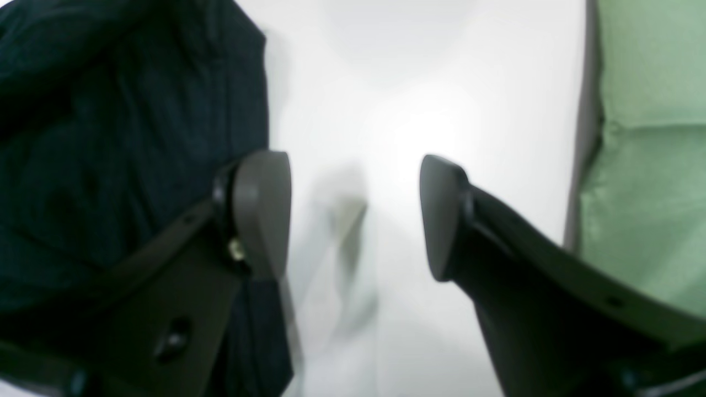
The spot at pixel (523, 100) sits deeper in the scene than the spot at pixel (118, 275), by 3.8 in.
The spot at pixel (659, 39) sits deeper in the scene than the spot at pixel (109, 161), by 1.8 in.
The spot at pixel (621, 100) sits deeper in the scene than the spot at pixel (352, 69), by 1.0 in.
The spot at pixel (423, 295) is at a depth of 6.0 in.
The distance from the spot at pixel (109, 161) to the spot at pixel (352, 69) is 4.2 in.
